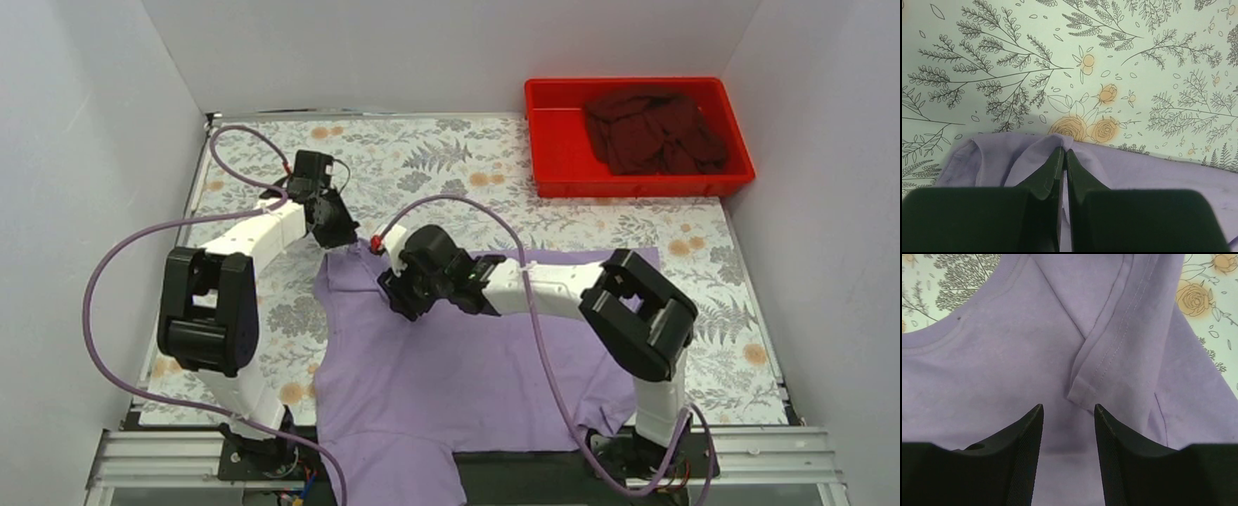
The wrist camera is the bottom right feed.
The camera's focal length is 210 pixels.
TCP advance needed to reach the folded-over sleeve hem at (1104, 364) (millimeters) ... 41
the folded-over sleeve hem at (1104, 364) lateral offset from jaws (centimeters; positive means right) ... 3.0
